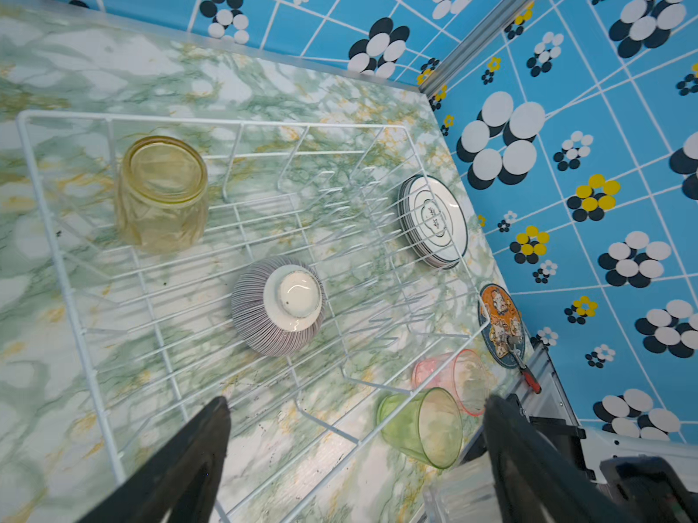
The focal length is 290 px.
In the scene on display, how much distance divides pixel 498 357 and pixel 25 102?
0.810 m

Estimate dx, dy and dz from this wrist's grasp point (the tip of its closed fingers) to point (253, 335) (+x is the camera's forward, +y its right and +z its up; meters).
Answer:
(0.215, -0.100, -0.026)

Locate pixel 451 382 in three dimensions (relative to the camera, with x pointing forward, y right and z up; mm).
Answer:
(540, 187, -202)

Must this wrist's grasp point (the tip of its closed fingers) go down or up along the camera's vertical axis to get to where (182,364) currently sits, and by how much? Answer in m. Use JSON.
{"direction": "down", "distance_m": 0.055}

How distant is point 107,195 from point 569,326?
0.921 meters

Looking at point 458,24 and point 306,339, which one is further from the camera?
point 458,24

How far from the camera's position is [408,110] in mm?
719

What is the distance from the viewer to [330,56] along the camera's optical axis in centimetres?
60.2

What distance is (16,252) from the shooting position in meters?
0.270

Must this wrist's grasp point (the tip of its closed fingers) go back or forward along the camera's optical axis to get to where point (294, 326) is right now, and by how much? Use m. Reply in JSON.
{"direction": "forward", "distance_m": 0.227}

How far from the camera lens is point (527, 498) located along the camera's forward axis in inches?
3.15

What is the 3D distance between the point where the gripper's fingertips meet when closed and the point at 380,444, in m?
0.384

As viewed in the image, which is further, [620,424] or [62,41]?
[620,424]

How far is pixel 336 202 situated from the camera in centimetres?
49.9

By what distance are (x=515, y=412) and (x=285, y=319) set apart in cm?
25.7

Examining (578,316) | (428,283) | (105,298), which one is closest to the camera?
(105,298)

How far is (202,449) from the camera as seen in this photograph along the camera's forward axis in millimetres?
83

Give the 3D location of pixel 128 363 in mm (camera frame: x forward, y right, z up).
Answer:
(291, -210, -90)

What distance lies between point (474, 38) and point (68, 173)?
84.0cm

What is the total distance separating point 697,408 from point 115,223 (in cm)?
102.7

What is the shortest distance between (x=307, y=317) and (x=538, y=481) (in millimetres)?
277

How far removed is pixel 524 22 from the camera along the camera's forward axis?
0.634 meters

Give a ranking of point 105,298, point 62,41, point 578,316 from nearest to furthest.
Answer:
1. point 105,298
2. point 62,41
3. point 578,316

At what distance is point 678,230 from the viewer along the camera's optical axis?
1.769 feet

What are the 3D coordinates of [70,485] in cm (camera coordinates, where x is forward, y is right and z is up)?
(25.7, -22.6, -16.9)

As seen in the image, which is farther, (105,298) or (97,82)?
(97,82)

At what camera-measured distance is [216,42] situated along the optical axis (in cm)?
46.0
